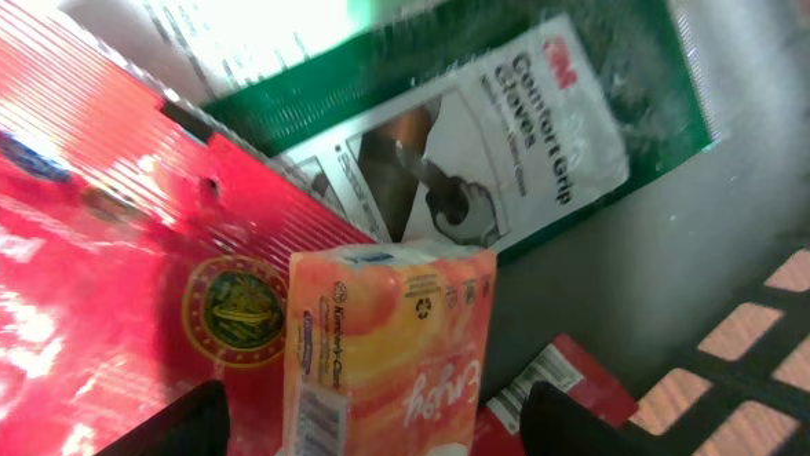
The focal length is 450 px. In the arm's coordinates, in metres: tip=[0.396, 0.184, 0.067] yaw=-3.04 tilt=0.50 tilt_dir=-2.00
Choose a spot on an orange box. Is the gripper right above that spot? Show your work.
Orange box: at (389, 309)
Going straight down, the gripper lands at: (368, 406)
Offset right in the picture ≈ -0.001 m
Offset up in the picture ≈ 0.023 m
Picture right, in the arm's axes = (cos(yaw), sin(yaw)) = (cos(-3.04), sin(-3.04)) = (-0.995, -0.101)
Picture up, in the arm's axes = (-sin(yaw), cos(yaw)) = (0.101, -0.995)
Move = offset right × picture right + offset up × picture up = -0.001 × (-0.995, -0.101) + 0.023 × (0.101, -0.995) = (0.003, -0.023) m
New position = tip + move = (0.396, 0.184) + (0.003, -0.023) = (0.399, 0.161) m
Distance to move = √(0.003² + (-0.023)²) = 0.023 m
Lined up (within 0.02 m)? 0.023 ≥ 0.02, so no
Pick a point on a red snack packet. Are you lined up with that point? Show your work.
Red snack packet: at (564, 365)
Going straight down, the gripper lands at: (368, 406)
Offset right in the picture ≈ 0.080 m
Offset up in the picture ≈ -0.008 m (measured parallel to the ground, though from here the point appears above the landing spot)
Picture right, in the arm's axes = (cos(yaw), sin(yaw)) = (cos(-3.04), sin(-3.04)) = (-0.995, -0.101)
Picture up, in the arm's axes = (-sin(yaw), cos(yaw)) = (0.101, -0.995)
Move = offset right × picture right + offset up × picture up = 0.080 × (-0.995, -0.101) + (-0.008) × (0.101, -0.995) = (-0.080, 0.000) m
New position = tip + move = (0.396, 0.184) + (-0.080, 0.000) = (0.316, 0.184) m
Distance to move = √((-0.080)² + 0.000²) = 0.080 m
Lined up (within 0.02 m)? 0.080 ≥ 0.02, so no
